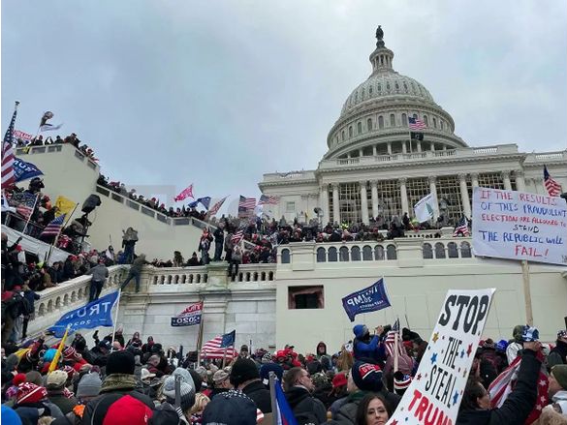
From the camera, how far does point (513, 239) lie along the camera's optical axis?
24.4 feet

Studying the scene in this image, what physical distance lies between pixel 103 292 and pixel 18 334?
17.0 ft

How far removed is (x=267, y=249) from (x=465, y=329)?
57.8 feet

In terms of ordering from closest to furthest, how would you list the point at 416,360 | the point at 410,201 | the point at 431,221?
the point at 416,360, the point at 431,221, the point at 410,201

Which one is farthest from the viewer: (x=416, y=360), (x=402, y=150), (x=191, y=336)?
(x=402, y=150)

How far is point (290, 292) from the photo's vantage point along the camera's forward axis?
57.0 ft

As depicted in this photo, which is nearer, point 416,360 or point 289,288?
point 416,360

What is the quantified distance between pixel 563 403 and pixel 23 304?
11774mm

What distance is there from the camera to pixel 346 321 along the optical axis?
1643 cm

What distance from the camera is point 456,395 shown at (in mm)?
3230

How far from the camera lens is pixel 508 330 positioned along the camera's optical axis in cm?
1607

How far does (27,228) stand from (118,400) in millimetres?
17325

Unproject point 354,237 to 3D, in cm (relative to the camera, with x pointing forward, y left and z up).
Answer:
(2040, -311, -111)

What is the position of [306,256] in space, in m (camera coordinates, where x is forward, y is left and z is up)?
(17.86, -0.90, -1.68)

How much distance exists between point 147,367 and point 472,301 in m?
6.08

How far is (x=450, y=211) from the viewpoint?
57308mm

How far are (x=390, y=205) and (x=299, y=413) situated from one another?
2246 inches

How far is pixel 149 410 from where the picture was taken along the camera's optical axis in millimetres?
3454

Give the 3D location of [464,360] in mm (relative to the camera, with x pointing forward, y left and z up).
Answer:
(3355, -1312, -1073)

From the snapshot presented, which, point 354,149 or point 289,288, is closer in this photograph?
point 289,288

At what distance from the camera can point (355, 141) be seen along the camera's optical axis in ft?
253

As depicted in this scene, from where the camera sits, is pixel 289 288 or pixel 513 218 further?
pixel 289 288

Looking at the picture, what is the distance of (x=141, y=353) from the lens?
10800 millimetres
